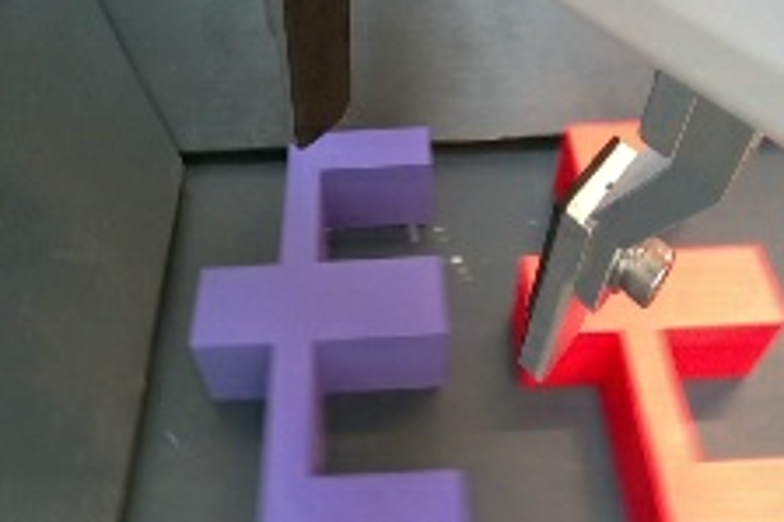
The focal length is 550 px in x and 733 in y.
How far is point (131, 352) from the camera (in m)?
0.232
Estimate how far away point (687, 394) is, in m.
0.234
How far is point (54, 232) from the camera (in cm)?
22.3
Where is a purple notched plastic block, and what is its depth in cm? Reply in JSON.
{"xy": [295, 334], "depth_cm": 21.4}
